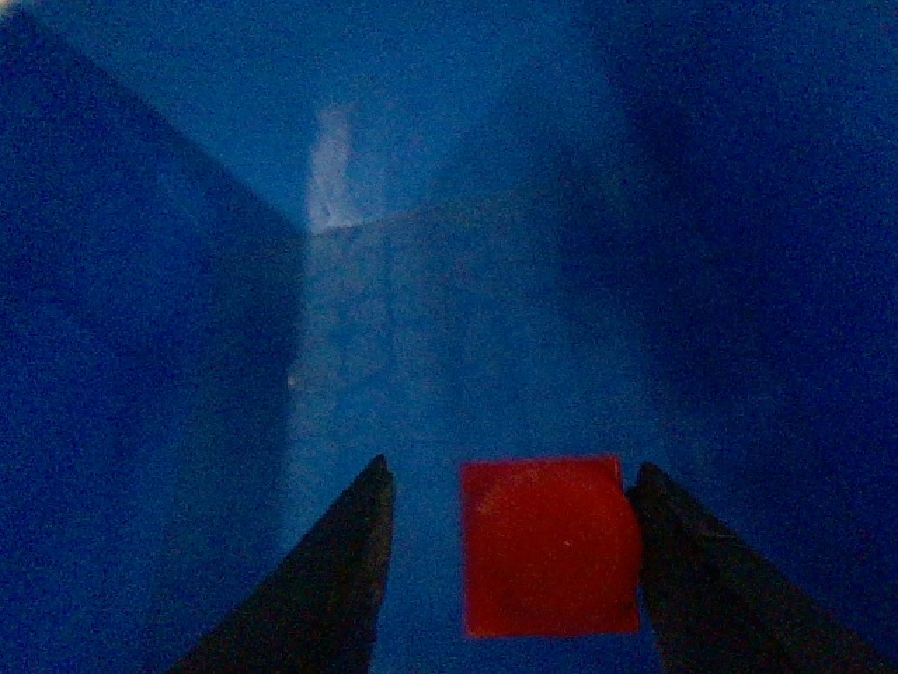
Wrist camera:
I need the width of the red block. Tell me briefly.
Best guess: 2.8 cm.

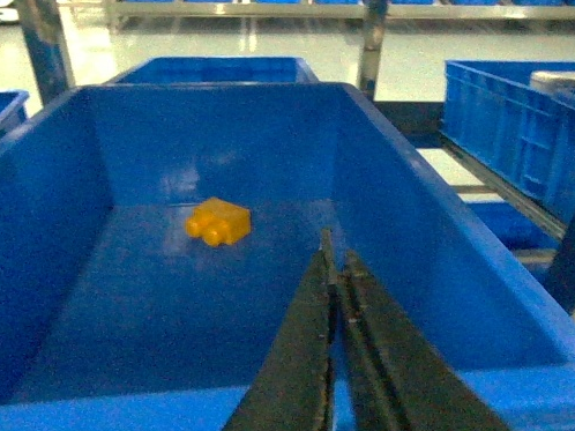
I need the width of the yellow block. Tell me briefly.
Best guess: 7.2 cm.

